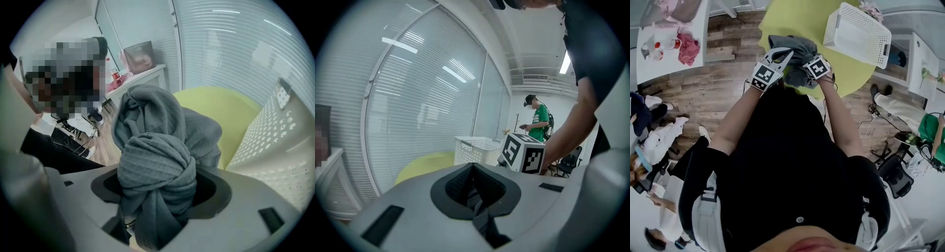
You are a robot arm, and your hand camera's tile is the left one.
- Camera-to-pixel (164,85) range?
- around 766 mm
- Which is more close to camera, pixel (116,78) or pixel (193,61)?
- pixel (193,61)
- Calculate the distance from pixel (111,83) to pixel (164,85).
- around 531 mm
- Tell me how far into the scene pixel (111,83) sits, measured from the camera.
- around 475 mm
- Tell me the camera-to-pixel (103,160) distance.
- around 1097 mm
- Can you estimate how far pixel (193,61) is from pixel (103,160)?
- around 1795 mm
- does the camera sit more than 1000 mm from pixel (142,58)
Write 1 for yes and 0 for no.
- 0
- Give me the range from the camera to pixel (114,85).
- around 464 mm
